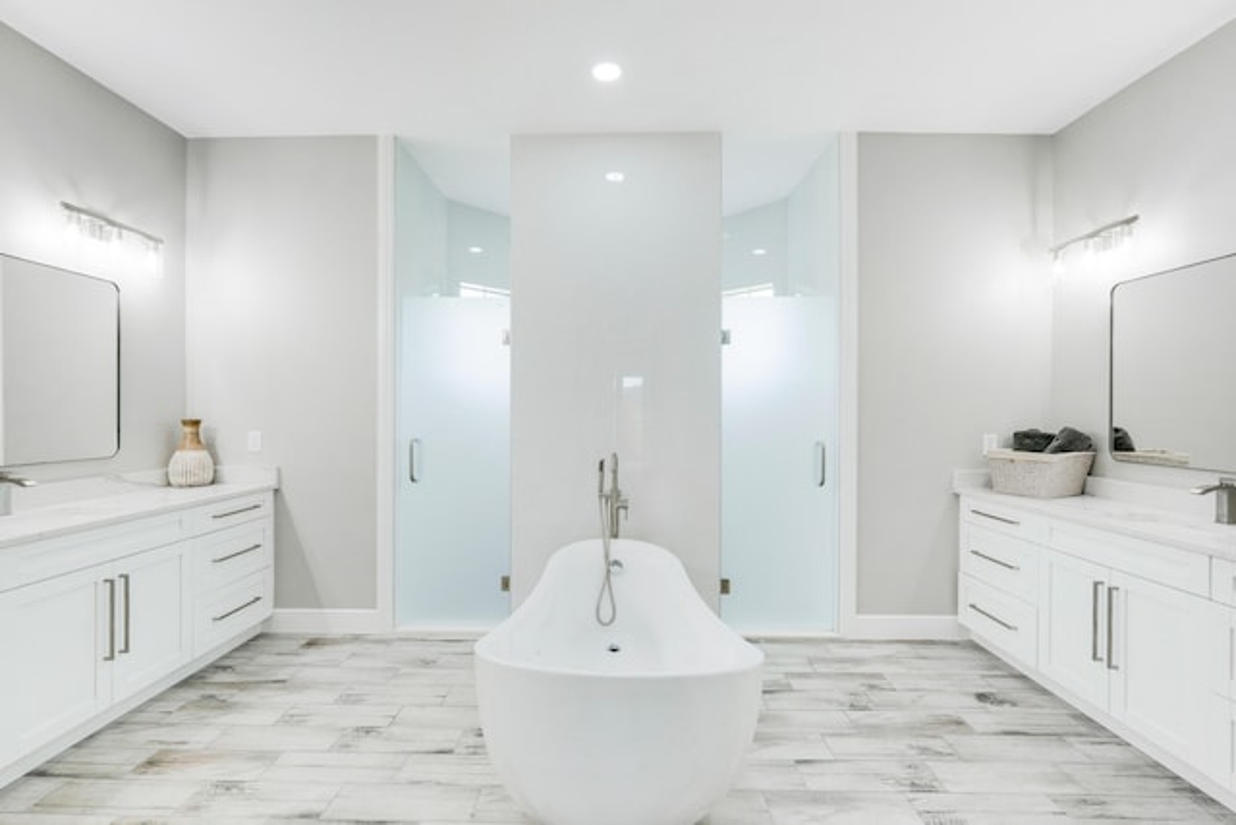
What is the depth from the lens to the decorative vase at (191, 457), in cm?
333.0
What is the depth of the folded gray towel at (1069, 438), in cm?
306.8
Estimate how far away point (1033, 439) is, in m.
3.23
